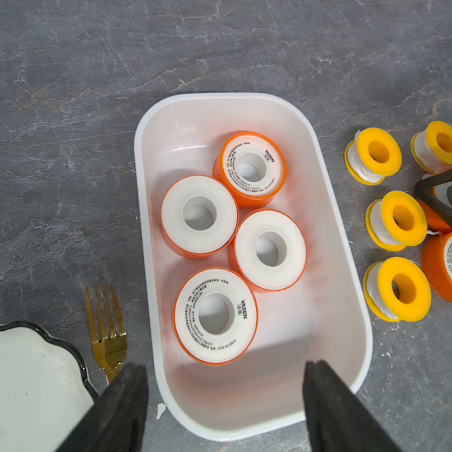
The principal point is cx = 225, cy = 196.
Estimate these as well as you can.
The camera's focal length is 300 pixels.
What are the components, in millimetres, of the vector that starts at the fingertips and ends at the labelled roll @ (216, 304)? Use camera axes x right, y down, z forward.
(-7, 30, 162)
